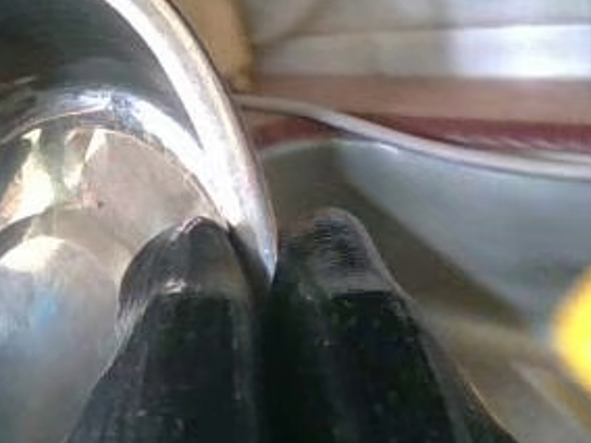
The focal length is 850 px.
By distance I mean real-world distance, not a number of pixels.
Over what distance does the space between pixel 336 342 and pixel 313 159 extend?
0.541 m

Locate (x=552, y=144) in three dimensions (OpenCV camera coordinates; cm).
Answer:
(13.7, -4.2, 47.2)

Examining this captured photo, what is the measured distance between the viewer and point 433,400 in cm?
6.7

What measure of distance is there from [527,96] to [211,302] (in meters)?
0.494

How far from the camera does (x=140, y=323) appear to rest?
7.3 cm

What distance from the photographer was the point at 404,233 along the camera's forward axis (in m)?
0.585

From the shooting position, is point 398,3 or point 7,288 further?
point 398,3

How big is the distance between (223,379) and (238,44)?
2.183ft

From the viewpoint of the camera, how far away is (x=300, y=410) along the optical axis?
0.238 ft

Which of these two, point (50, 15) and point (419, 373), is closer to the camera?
point (419, 373)

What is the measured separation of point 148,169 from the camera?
144mm

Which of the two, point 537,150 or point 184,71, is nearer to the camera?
point 184,71

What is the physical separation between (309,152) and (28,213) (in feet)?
1.474

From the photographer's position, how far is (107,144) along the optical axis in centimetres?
15.1

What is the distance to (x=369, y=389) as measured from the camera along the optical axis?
67 millimetres

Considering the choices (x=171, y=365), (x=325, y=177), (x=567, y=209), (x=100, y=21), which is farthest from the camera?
(x=325, y=177)

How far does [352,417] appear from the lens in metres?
0.066

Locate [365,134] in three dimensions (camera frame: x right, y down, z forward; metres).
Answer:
(0.045, -0.058, 0.565)

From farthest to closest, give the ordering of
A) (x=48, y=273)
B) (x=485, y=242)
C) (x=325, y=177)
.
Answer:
1. (x=325, y=177)
2. (x=485, y=242)
3. (x=48, y=273)

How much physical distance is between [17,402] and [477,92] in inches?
17.79

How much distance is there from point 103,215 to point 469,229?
0.411 m

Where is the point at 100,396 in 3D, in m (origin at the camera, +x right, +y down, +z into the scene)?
(-0.016, 0.014, 0.067)

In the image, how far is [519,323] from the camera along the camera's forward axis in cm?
54.3
